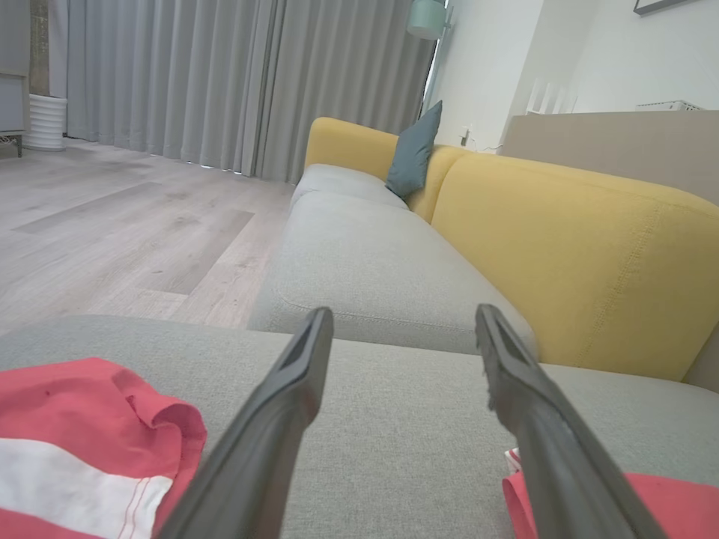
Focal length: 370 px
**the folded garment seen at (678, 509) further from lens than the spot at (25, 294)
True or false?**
false

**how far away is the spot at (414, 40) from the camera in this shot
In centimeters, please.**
336.2

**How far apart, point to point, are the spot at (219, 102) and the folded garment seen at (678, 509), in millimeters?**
3860

